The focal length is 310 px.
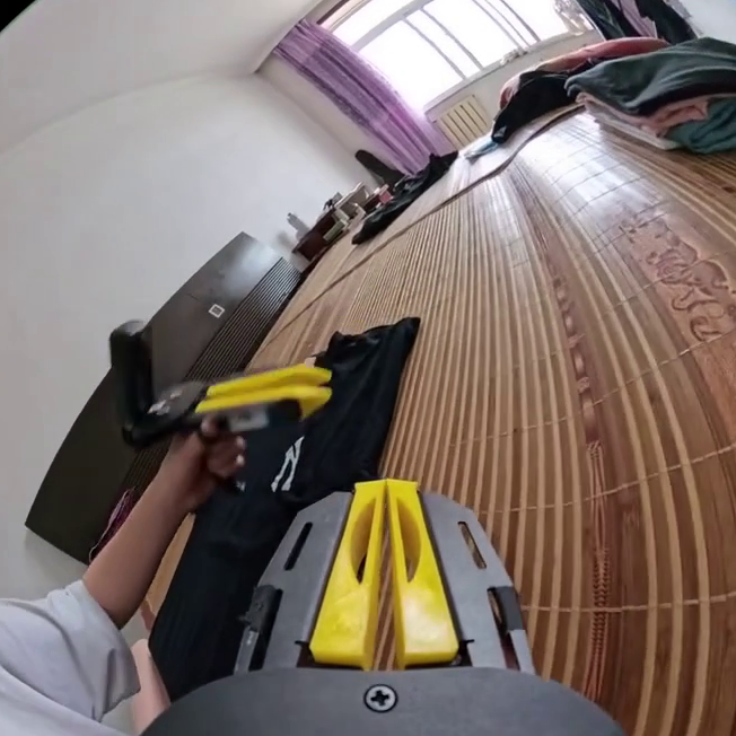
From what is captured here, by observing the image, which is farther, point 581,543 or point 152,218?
point 152,218

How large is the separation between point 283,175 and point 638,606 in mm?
3732

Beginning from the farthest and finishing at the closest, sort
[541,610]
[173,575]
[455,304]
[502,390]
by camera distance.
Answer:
[173,575] > [455,304] > [502,390] > [541,610]

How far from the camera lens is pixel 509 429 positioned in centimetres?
23.2

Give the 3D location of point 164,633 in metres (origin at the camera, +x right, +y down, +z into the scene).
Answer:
(-0.481, 0.551, 0.455)

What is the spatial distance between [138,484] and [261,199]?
250.1 cm

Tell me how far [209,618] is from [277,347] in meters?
0.96

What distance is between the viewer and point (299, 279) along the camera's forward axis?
99.44 inches

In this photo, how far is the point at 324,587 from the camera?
6.0cm

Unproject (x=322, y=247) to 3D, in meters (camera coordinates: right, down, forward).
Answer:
(-0.381, -1.012, 2.620)

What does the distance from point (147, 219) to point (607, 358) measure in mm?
2738

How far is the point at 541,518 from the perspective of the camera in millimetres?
164

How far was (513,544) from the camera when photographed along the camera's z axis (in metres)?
0.17

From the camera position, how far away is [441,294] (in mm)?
476

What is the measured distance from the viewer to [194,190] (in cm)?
228.0

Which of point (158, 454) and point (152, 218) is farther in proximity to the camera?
point (152, 218)

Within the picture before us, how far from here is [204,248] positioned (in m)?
2.15

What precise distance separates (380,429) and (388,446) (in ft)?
0.08

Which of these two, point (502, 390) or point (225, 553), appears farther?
point (225, 553)

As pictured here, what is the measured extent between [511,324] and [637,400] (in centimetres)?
17.1

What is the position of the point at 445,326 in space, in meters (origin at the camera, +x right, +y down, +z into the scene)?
(0.099, -0.056, 0.411)

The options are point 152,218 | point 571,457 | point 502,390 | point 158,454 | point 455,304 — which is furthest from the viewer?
point 152,218

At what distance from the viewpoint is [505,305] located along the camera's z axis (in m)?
0.34
